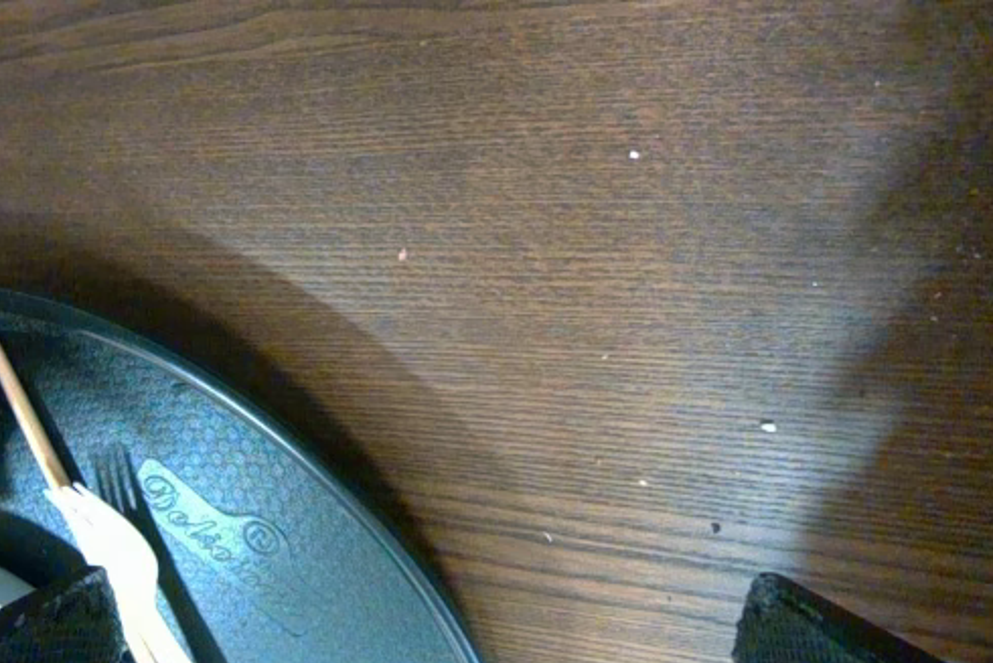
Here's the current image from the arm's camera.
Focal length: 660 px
Alignment check: must the chopstick near (31, 424) move left or right in the picture to be in line with the fixed gripper? Answer: Right.
Does the fork near (116, 469) fall inside a 0.1 metres radius around the gripper's fingertips? Answer: No.
